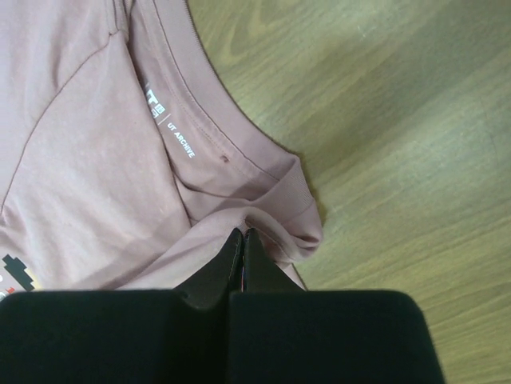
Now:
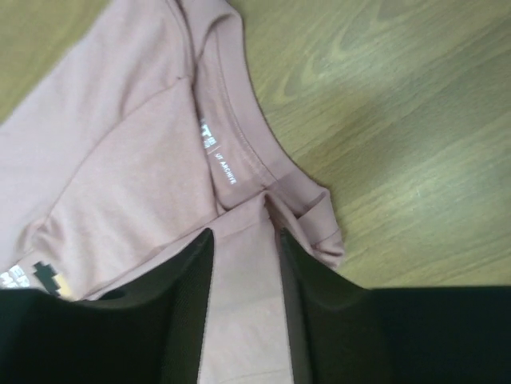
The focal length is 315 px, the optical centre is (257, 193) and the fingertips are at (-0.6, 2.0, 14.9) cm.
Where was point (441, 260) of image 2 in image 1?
[426, 235]
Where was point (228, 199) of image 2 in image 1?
[188, 175]
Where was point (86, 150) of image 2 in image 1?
[27, 129]
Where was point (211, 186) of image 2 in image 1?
[167, 160]
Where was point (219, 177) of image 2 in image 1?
[175, 150]
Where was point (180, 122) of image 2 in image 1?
[121, 88]
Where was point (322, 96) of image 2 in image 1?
[275, 51]
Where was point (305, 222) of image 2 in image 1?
[274, 196]
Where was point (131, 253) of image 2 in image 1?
[94, 240]
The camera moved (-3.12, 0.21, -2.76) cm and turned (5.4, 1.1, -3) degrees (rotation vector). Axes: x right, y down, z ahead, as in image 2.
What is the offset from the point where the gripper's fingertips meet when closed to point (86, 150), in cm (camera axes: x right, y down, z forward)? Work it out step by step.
Match in image 1: (27, 129)
Lens distortion: small
Corrected for the turn = (27, 129) rotated by (-5.4, -1.1, 3) degrees = (24, 147)
Parallax in x = 24 - 86 = -62 px
Pixels from centre = 24 - 257 = -233 px
Depth = (focal length × move right - pixels from centre × move ahead) / parallax = (315 × (-3.12) - (-233) × (-2.76)) / (-62) = (-982.8 - 643.08) / (-62) = -1625.88 / (-62) = 26.2 cm
Right of the camera ≈ -14.4 cm
Down from the camera ≈ -3.7 cm
Offset = (right, down, depth) - fingertips = (-14.4, -3.7, 26.2) - (-0.6, 2.0, 14.9) = (-13.8, -5.7, 11.3) cm
Between the fingers? no
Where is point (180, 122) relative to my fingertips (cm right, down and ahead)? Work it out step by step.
Match in image 1: (121, 88)
Lens distortion: small
Corrected for the turn = (121, 88) rotated by (-5.4, -1.1, 3) degrees = (122, 112)
Parallax in x = 122 - 180 = -58 px
Pixels from centre = 122 - 257 = -135 px
Depth = (focal length × move right - pixels from centre × move ahead) / parallax = (315 × (-3.12) - (-135) × (-2.76)) / (-58) = (-982.8 - 372.6) / (-58) = -1355.4 / (-58) = 23.4 cm
Right of the camera = (x - centre x) × depth / focal length = (180 - 257) × 23.4 / 315 = -5.7 cm
Down from the camera = (y - centre y) × depth / focal length = (122 - 193) × 23.4 / 315 = -5.3 cm
Offset = (right, down, depth) - fingertips = (-5.7, -5.3, 23.4) - (-0.6, 2.0, 14.9) = (-5.1, -7.3, 8.5) cm
Between the fingers? no
